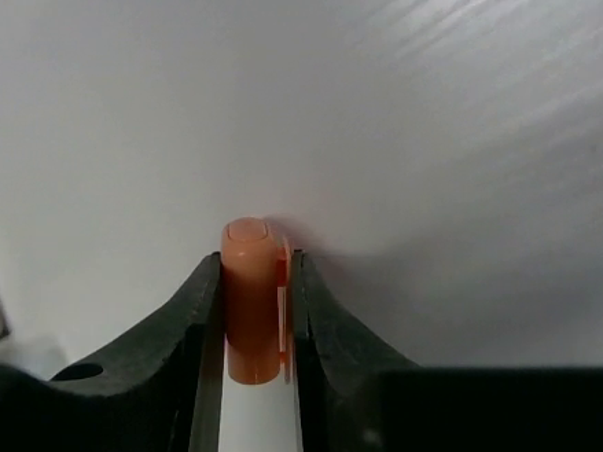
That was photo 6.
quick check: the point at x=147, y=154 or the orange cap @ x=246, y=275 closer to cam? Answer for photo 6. That would be the orange cap @ x=246, y=275.
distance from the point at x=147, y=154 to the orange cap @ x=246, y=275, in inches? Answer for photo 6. That's roughly 2.5 inches.
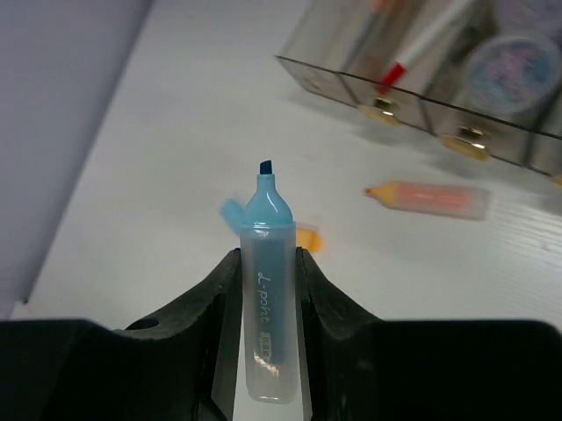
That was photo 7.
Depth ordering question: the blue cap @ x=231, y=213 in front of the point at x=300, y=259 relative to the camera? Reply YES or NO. NO
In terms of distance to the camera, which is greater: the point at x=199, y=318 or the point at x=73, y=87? I'd go with the point at x=73, y=87.
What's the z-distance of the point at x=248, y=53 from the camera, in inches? The point at x=248, y=53 sits about 18.3 inches away.
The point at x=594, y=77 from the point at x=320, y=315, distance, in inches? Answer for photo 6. approx 3.2 inches
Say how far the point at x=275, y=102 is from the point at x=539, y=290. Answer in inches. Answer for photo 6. approx 3.3 inches
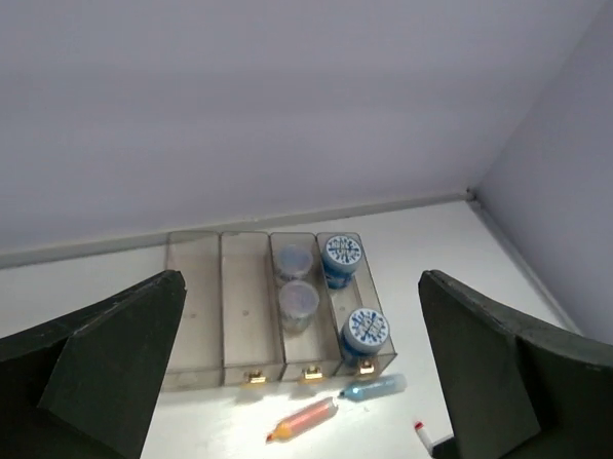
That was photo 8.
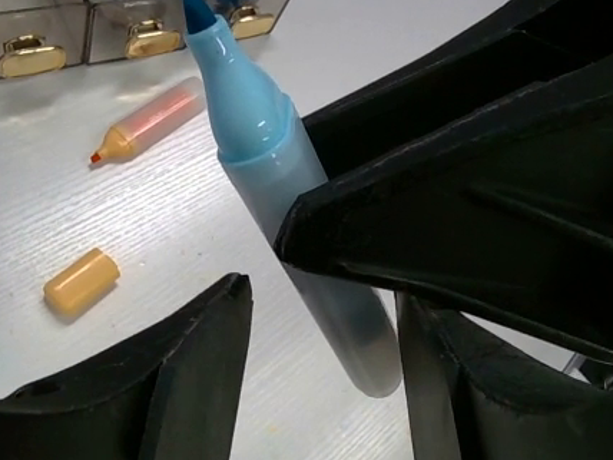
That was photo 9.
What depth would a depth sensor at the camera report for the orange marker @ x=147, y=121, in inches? Looks like 15.6 inches.
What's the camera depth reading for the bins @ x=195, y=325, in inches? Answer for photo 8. Roughly 23.2 inches.
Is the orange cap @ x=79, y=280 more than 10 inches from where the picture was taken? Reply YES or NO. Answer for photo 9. YES
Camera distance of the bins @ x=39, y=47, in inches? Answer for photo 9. Depth: 13.8 inches.
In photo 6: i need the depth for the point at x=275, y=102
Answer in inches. About 5.9 inches from the camera.
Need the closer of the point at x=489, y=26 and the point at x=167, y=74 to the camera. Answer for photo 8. Closer: the point at x=167, y=74
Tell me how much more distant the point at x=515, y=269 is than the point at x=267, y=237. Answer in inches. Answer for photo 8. Just about 5.4 inches.
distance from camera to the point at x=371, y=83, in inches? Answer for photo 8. It's roughly 24.3 inches from the lens.
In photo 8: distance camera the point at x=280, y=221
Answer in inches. The depth is 30.4 inches.
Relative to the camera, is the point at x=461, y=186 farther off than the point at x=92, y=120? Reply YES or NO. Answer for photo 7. NO
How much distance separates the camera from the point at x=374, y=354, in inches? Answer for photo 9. The depth is 5.2 inches.
